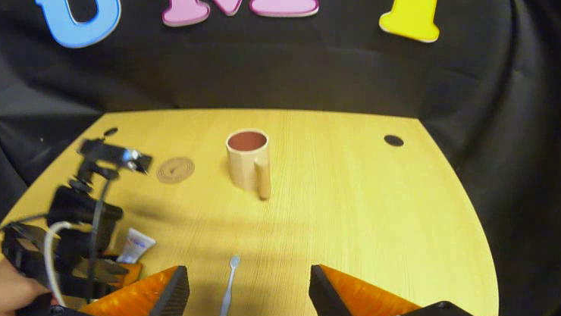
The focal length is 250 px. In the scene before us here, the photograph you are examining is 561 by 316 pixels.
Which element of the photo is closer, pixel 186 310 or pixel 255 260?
pixel 186 310

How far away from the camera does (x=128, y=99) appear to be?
2.166 ft

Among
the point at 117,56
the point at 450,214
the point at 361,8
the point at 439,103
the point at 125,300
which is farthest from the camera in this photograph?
the point at 439,103

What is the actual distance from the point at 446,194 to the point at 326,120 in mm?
378

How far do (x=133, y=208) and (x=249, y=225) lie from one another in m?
0.242

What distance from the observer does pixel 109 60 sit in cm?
52.1

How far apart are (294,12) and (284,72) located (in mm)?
181

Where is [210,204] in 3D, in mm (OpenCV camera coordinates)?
(-126, 96, 423)

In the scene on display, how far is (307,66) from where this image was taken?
0.566 metres

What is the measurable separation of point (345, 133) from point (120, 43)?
65.9 cm

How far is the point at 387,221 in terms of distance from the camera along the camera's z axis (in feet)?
1.247

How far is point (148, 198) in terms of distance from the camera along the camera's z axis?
0.433 meters

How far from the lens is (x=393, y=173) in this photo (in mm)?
479

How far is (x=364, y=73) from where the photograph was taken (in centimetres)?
57.0

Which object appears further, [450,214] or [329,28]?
[329,28]

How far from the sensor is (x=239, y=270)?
31.4 cm

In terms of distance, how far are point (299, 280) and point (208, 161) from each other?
34.7 cm

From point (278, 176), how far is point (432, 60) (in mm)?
534

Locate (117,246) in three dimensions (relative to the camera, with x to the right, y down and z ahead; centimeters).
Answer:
(-27.9, 17.8, 33.0)

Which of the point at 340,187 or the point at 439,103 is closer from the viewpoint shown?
the point at 340,187

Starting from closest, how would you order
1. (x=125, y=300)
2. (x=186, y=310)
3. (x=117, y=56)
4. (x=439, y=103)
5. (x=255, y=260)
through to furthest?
(x=125, y=300), (x=186, y=310), (x=255, y=260), (x=117, y=56), (x=439, y=103)

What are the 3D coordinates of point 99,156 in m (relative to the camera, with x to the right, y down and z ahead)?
(-0.209, -0.004, 0.227)

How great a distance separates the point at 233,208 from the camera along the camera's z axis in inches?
16.29
